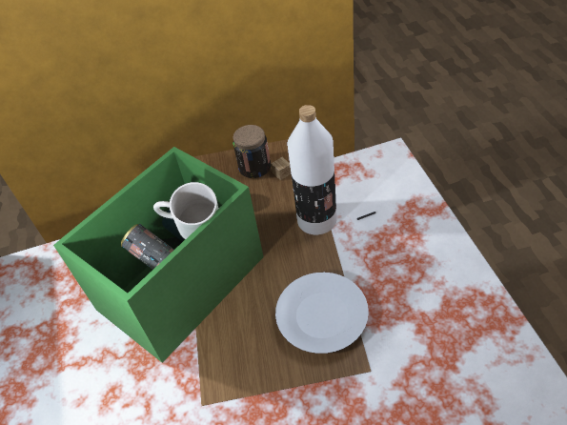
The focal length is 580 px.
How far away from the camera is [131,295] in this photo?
37.24 inches

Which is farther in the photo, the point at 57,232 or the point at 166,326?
the point at 57,232

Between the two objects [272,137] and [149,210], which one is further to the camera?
[272,137]

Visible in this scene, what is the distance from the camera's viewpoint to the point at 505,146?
259.2cm

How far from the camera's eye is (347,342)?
107.4 cm

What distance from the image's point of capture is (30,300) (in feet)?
4.046

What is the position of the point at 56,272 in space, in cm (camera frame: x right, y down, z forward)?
(-49.4, 13.0, 127.6)

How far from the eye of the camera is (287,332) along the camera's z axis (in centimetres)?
110.3

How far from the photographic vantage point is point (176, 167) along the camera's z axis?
46.80 inches

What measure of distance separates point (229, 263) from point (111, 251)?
232mm

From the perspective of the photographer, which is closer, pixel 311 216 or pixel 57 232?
pixel 311 216

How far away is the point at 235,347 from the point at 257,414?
138 mm

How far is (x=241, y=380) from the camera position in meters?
1.067

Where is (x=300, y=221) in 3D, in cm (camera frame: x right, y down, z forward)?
(3.7, 1.9, 126.1)

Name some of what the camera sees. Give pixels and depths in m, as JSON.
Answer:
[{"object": "plate", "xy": [321, 313], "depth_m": 1.137}, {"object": "cube", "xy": [281, 168], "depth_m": 1.365}, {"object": "mug", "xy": [190, 207], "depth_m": 1.135}, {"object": "bottle", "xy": [313, 173], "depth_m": 1.125}]

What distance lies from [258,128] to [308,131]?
11.75 inches

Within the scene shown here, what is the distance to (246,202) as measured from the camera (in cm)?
109.5

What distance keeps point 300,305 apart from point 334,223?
0.212 m
